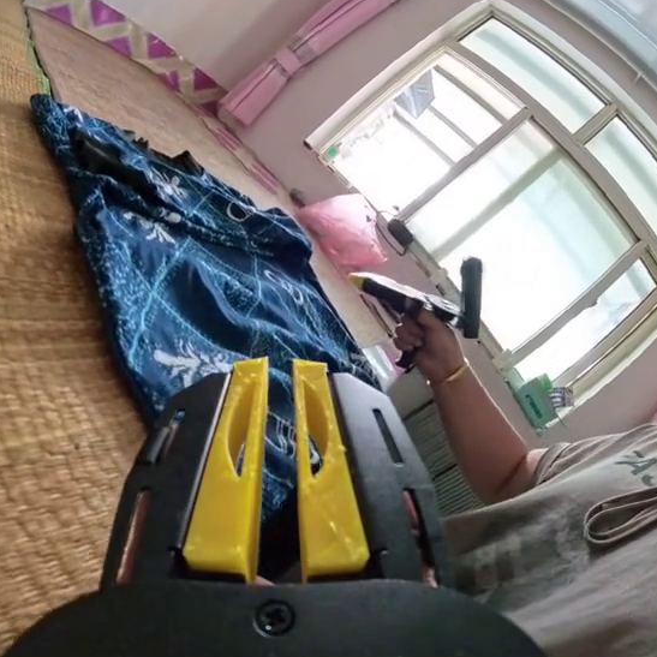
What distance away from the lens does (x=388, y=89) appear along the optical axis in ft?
8.288

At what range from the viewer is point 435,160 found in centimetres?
253.7

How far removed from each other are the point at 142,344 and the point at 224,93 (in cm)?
342.6

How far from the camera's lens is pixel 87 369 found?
22.9 centimetres

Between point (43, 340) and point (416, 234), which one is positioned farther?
point (416, 234)

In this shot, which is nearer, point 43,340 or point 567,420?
point 43,340

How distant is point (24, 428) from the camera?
154mm

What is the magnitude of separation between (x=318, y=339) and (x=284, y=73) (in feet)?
9.472

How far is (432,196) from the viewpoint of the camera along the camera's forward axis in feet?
8.221

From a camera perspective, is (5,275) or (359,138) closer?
(5,275)

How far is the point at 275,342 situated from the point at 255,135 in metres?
2.895

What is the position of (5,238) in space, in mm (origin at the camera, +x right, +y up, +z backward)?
(-307, 97, -227)

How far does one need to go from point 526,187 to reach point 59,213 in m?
2.900

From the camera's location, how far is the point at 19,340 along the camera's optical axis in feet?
0.616

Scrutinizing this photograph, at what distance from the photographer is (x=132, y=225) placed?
1.380 ft

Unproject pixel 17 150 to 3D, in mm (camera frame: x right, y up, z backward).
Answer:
(-417, 263, -306)

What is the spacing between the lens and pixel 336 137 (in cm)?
266.9

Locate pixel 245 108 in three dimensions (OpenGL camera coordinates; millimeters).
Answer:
(-680, 1972, -2621)

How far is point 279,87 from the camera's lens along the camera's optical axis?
2.601 meters

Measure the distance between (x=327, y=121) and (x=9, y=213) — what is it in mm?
2854

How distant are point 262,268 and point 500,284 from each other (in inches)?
87.68
